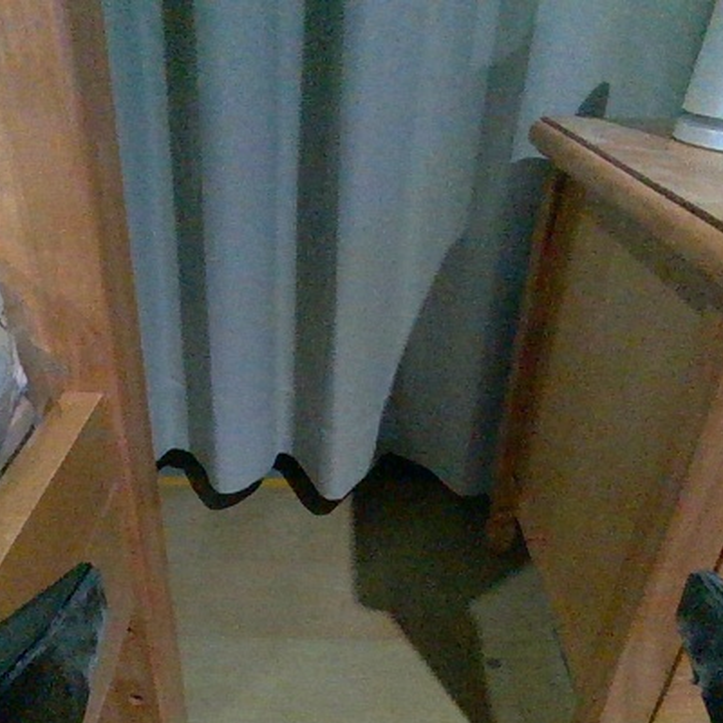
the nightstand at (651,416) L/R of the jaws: right
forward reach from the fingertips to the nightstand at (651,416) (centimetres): 31.4
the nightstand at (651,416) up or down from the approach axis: down
